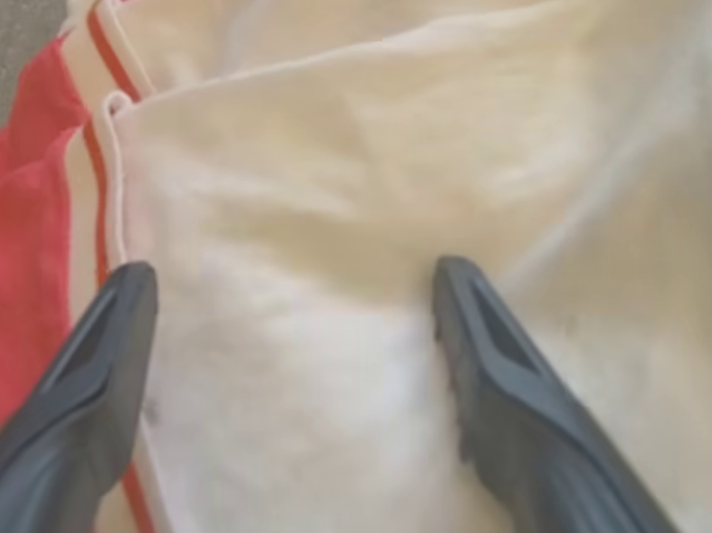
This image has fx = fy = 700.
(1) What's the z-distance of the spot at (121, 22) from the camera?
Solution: ~4.9 inches
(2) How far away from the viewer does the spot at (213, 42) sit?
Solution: ~4.8 inches
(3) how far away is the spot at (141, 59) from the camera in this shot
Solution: ~4.8 inches
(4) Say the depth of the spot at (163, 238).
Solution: ~4.4 inches
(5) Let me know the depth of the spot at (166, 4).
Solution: ~4.9 inches
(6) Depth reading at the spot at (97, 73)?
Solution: ~4.9 inches
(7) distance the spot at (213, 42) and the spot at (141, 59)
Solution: ~0.5 inches
